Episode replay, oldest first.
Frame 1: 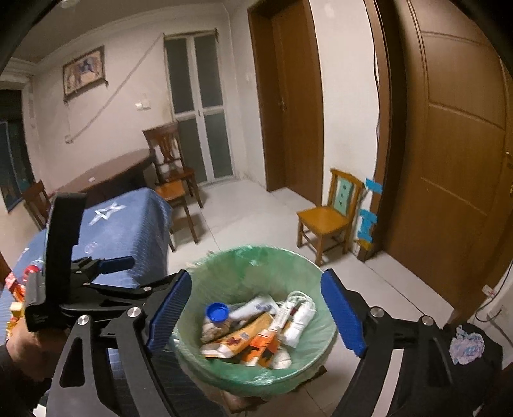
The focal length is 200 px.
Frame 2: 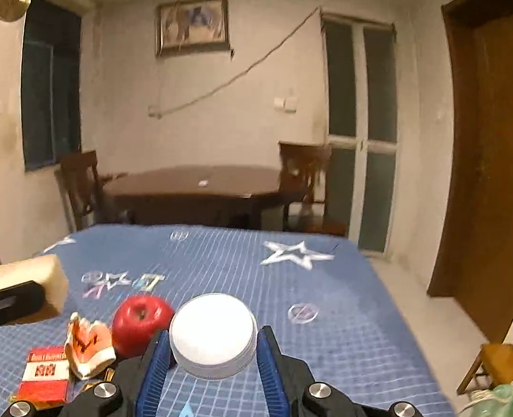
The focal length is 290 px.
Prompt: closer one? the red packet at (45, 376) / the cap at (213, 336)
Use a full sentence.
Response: Between the cap at (213, 336) and the red packet at (45, 376), the nearer to the camera turns out to be the cap.

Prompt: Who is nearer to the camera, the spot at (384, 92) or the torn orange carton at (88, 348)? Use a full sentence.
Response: From the camera's viewpoint, the closer of the spot at (384, 92) and the torn orange carton at (88, 348) is the torn orange carton at (88, 348).

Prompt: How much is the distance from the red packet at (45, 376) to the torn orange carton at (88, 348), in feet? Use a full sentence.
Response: The distance from the red packet at (45, 376) to the torn orange carton at (88, 348) is 0.2 feet.

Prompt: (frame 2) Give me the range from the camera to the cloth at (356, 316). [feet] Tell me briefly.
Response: The cloth at (356, 316) is at a depth of 1.2 feet.

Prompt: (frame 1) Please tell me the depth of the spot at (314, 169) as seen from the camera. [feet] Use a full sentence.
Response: The distance between the lens and the spot at (314, 169) is 5.7 feet.

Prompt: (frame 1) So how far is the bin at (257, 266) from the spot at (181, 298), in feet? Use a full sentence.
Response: From the bin at (257, 266) to the spot at (181, 298) it is 0.9 feet.

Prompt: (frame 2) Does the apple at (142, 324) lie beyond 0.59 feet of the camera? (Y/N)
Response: Y.

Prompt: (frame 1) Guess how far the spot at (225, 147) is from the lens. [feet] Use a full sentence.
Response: Seen from the camera, the spot at (225, 147) lies at a depth of 8.1 feet.

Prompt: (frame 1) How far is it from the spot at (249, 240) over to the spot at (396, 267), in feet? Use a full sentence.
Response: distance from the spot at (249, 240) to the spot at (396, 267) is roughly 3.8 feet

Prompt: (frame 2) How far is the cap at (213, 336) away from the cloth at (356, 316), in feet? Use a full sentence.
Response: As the crow flies, the cap at (213, 336) to the cloth at (356, 316) is 1.0 feet.

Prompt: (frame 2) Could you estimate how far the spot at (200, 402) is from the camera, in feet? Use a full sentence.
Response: The z-distance from the camera to the spot at (200, 402) is 0.7 feet.

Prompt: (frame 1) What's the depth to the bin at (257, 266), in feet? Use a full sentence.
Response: The bin at (257, 266) lies at roughly 1.2 feet from the camera.

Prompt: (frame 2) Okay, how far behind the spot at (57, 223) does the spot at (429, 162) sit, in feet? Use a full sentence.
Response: How much farther the spot at (429, 162) is than the spot at (57, 223) from the camera: 1.2 feet.

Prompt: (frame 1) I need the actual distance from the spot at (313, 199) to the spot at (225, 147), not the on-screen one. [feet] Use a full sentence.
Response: The estimated distance from the spot at (225, 147) to the spot at (313, 199) is 4.5 feet.

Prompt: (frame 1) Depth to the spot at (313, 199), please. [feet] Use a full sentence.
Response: The spot at (313, 199) has a depth from the camera of 6.3 feet.

